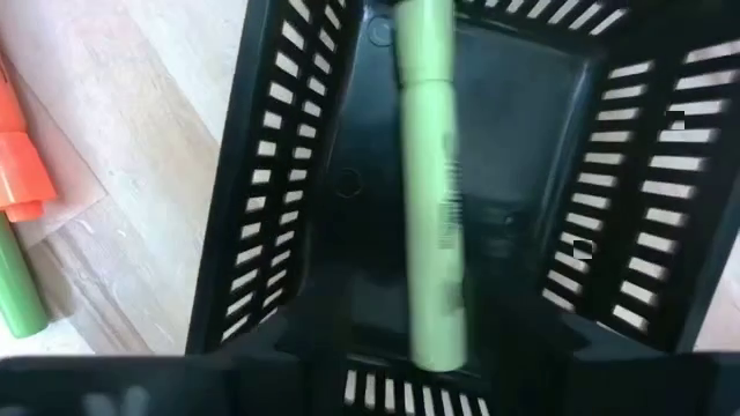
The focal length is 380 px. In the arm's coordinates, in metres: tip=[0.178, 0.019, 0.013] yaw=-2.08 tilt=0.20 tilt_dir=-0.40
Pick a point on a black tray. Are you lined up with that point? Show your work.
Black tray: at (648, 232)
Spot straight below the gripper: (404, 254)
Offset right in the picture ≈ 0.063 m
Offset up in the picture ≈ 0.014 m
Picture right, in the arm's axes = (cos(yaw), sin(yaw)) = (cos(-2.08), sin(-2.08)) = (-0.487, -0.873)
Picture up, in the arm's axes = (-sin(yaw), cos(yaw)) = (0.873, -0.487)
Move = offset right × picture right + offset up × picture up = 0.063 × (-0.487, -0.873) + 0.014 × (0.873, -0.487) = (-0.018, -0.062) m
Goal = tip + move = (0.178, 0.019) + (-0.018, -0.062) = (0.160, -0.043) m
Length of the move = √((-0.018)² + (-0.062)²) = 0.065 m
Lined up (within 0.02 m)? 0.065 ≥ 0.02, so no
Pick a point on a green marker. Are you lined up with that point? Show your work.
Green marker: at (430, 197)
Spot straight below the gripper: (404, 254)
Offset right in the picture ≈ 0.008 m
Offset up in the picture ≈ 0.021 m
Picture right, in the arm's axes = (cos(yaw), sin(yaw)) = (cos(-2.08), sin(-2.08)) = (-0.487, -0.873)
Picture up, in the arm's axes = (-sin(yaw), cos(yaw)) = (0.873, -0.487)
Move = offset right × picture right + offset up × picture up = 0.008 × (-0.487, -0.873) + 0.021 × (0.873, -0.487) = (0.014, -0.017) m
Goal = tip + move = (0.178, 0.019) + (0.014, -0.017) = (0.192, 0.002) m
Length of the move = √(0.014² + (-0.017)²) = 0.022 m
Lined up (within 0.02 m)? 0.022 ≥ 0.02, so no
